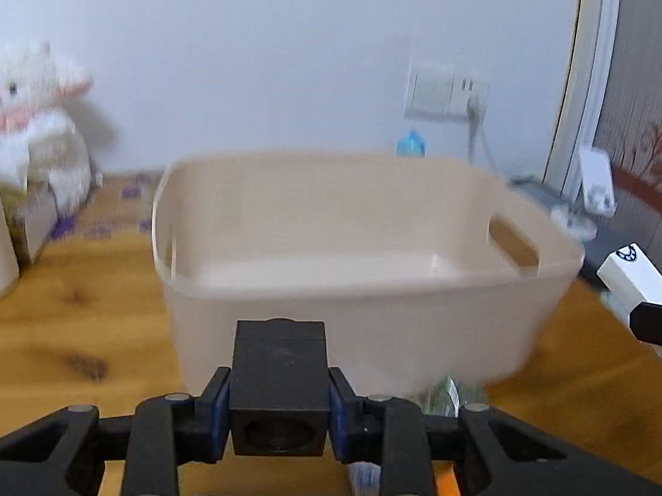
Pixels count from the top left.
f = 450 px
<question>If something is placed just left of the white plush lamb at 31,138 in the picture, is it on the side of the white plush lamb at 31,138 that faces the black cube-shaped block at 280,367?
A. yes
B. no</question>
<answer>B</answer>
<question>When a scanner sweeps this picture from top to bottom, does it reach the white plush lamb at 31,138 later than the black cube-shaped block at 280,367?
A. no
B. yes</question>
<answer>A</answer>
<question>If the white plush lamb at 31,138 were shoved to the right across the picture, would it head toward the edge or the middle?
A. the middle
B. the edge</question>
<answer>A</answer>
<question>Would a stick that only spans the distance from the camera to the white plush lamb at 31,138 be long enough to touch the black cube-shaped block at 280,367 from the camera?
A. yes
B. no</question>
<answer>A</answer>
